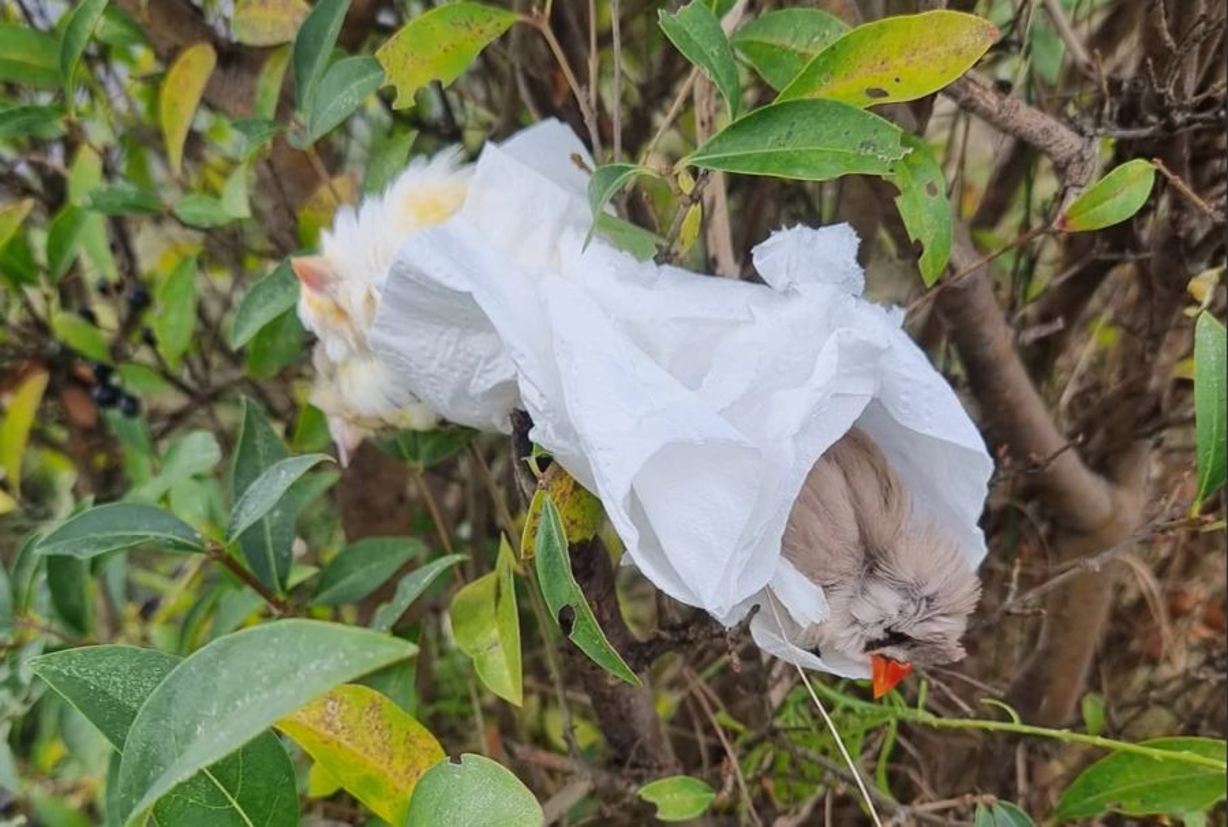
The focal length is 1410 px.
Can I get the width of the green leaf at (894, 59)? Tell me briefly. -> Best guess: 1.7 centimeters.
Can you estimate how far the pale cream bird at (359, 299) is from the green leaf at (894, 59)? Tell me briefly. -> Straight line: 12.9 centimeters.
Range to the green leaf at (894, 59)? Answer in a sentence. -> The depth is 28.5 centimeters.
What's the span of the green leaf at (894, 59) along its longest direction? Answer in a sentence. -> My estimate is 4.5 centimeters.
